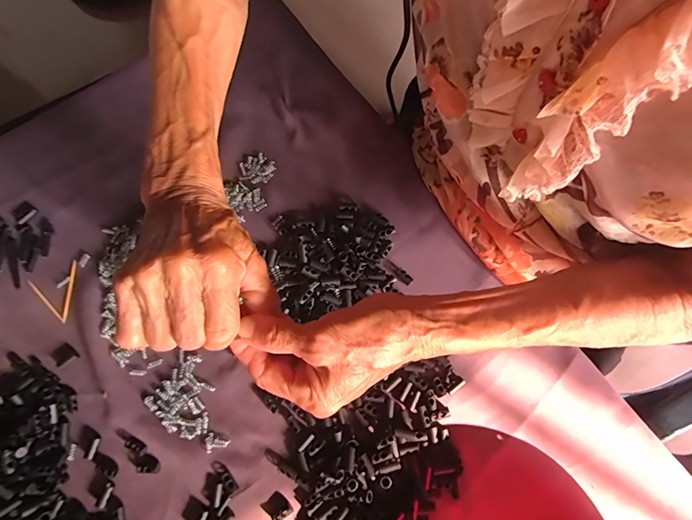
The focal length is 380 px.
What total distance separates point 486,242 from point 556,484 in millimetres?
218

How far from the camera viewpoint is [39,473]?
327 mm

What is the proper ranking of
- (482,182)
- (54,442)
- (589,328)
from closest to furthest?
(589,328) → (482,182) → (54,442)

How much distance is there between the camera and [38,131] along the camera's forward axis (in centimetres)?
43.0

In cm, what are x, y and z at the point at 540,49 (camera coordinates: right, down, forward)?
(10.0, -10.7, 19.7)

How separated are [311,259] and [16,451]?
0.294 meters

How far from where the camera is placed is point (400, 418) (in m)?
0.342

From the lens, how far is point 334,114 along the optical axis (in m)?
0.430

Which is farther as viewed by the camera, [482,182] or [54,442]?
[54,442]

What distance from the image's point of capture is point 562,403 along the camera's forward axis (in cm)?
34.8

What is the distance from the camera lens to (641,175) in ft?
0.627

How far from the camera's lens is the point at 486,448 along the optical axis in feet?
1.106

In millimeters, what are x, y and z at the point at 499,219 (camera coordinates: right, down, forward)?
(130, -35, 326)

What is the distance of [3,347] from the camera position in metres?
0.370

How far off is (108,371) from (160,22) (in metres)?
0.297

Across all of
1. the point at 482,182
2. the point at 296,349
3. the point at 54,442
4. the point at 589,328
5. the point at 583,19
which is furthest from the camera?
the point at 54,442

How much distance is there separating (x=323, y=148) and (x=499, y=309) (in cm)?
26.0

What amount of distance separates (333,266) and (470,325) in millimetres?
167

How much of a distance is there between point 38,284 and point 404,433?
383 millimetres

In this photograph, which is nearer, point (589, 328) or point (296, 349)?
point (296, 349)

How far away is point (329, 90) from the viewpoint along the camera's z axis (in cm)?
43.8

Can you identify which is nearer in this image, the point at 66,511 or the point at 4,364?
the point at 66,511

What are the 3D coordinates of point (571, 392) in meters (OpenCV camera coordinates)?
(0.206, 0.120, 0.351)
